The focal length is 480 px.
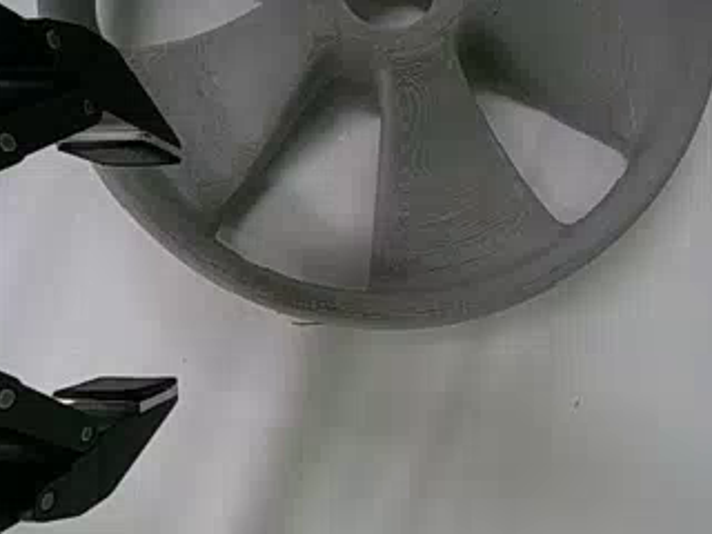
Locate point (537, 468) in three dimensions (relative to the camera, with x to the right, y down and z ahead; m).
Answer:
(0.090, 0.100, 0.232)

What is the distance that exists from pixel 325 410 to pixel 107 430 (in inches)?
5.33

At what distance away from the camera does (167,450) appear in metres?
0.239

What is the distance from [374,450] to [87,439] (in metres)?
0.154

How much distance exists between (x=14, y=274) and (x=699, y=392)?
13.74 inches

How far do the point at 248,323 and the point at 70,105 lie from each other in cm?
14.7

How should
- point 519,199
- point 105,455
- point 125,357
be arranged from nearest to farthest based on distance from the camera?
point 105,455
point 519,199
point 125,357

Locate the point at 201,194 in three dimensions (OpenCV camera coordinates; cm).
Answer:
(-7.1, -3.4, 22.7)

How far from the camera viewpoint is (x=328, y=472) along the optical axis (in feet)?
0.773

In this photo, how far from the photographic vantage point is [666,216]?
9.33 inches

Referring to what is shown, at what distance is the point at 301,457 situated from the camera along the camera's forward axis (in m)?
0.236

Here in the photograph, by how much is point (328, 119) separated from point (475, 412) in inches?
6.48

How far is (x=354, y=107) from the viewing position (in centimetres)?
24.4

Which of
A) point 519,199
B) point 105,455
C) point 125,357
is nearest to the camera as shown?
point 105,455

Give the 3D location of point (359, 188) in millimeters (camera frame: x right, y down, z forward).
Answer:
(2, -40, 242)

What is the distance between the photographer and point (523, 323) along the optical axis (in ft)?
0.775

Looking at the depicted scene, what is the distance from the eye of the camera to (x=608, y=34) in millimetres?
213

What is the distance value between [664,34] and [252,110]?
0.190 m

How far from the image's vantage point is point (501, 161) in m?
0.222

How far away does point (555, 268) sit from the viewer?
0.197m

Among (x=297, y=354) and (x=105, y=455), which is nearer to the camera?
(x=105, y=455)

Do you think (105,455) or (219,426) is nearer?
(105,455)
